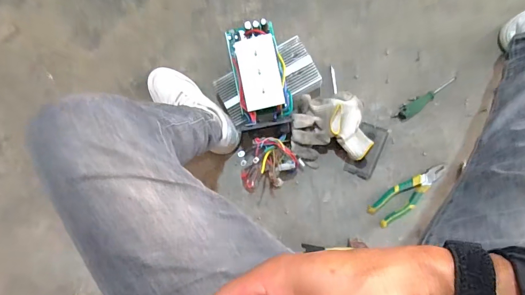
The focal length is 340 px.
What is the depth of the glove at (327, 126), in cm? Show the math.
Edge pixels: (292, 141), (373, 141)
Physical size across the view: about 18.3 cm
Size in the image = 373 - 292 = 81 px
Depth = focal length * physical size / size in the image = 340 * 18.3 / 81 = 76.8 cm
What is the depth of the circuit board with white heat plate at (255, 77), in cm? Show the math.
Edge pixels: (249, 21), (271, 120)
Physical size across the view: about 21.7 cm
Size in the image = sqrt((271 - 249)^2 + (120 - 21)^2) = 101 px
Depth = focal length * physical size / size in the image = 340 * 21.7 / 101 = 73.0 cm
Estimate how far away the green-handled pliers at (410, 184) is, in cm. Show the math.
Edge pixels: (372, 214), (438, 164)
Physical size across the view: about 18.9 cm
Size in the image = sqrt((438 - 372)^2 + (214 - 164)^2) = 83 px
Depth = focal length * physical size / size in the image = 340 * 18.9 / 83 = 77.4 cm
